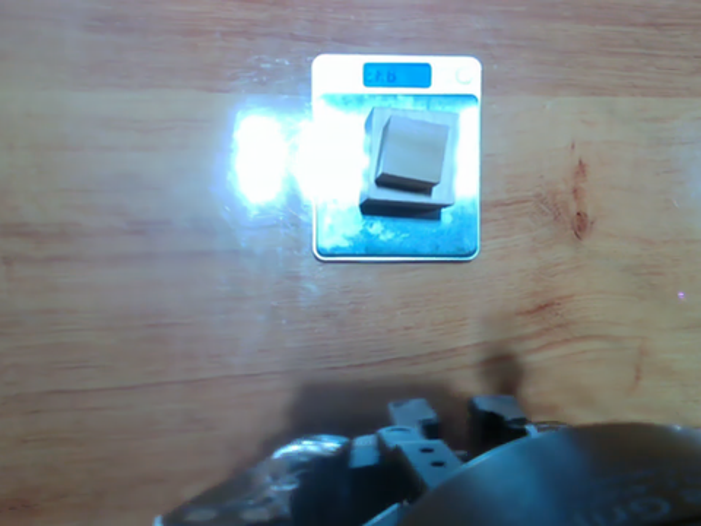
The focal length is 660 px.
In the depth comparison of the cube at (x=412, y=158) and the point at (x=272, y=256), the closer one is the cube at (x=412, y=158).
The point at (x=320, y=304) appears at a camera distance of 42.2 cm.
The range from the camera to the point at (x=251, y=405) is 41.8 cm.
